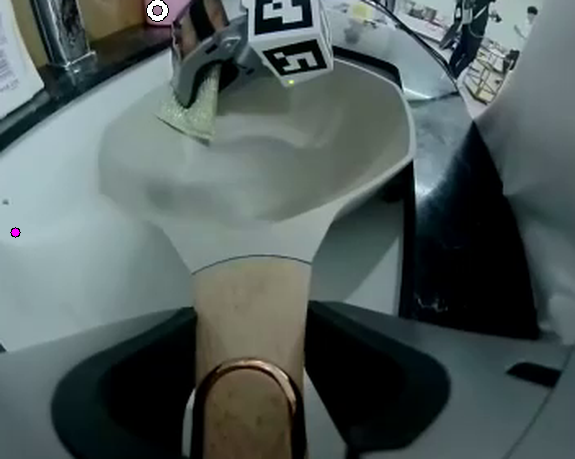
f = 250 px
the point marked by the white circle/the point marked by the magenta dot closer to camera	the point marked by the magenta dot
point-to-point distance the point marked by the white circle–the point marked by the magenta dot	35.9 centimetres
